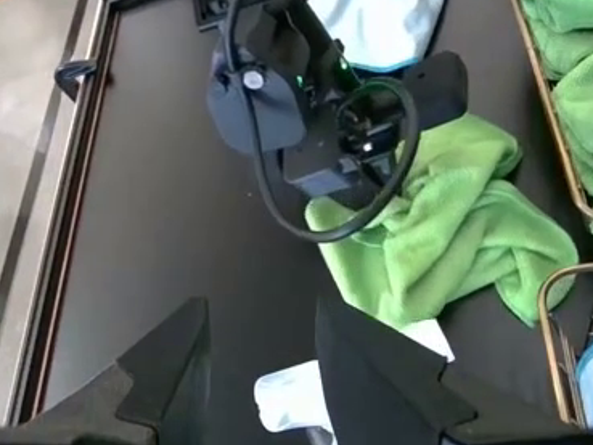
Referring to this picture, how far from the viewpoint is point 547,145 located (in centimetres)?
48.8

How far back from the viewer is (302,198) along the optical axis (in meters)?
0.523

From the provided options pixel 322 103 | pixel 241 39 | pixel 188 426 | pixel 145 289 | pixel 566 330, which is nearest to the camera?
pixel 188 426

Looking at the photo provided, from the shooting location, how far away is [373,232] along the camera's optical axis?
45.3 cm

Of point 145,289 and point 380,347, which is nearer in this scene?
point 380,347

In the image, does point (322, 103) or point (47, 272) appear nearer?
point (322, 103)

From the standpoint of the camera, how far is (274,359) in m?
0.482

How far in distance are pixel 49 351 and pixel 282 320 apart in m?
0.289

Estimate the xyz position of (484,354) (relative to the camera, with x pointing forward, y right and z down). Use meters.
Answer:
(0.432, 0.145, 0.103)

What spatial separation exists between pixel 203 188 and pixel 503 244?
0.317m

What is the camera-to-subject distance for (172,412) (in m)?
0.063

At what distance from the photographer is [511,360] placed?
0.425 meters

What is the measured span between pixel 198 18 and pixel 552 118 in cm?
24.1

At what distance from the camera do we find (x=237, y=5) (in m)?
0.303

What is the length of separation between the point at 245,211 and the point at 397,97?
0.236 meters

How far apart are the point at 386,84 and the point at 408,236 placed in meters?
0.130

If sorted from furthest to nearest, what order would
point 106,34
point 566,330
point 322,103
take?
1. point 106,34
2. point 566,330
3. point 322,103

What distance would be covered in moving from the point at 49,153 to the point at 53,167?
0.305 feet

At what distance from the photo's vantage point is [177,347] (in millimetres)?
78

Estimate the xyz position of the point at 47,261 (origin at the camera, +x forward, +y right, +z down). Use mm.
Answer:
(609, -309, 48)

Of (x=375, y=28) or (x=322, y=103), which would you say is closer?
(x=322, y=103)

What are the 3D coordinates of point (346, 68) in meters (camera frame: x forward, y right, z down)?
(0.397, 0.035, -0.114)

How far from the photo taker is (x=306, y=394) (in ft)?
0.697
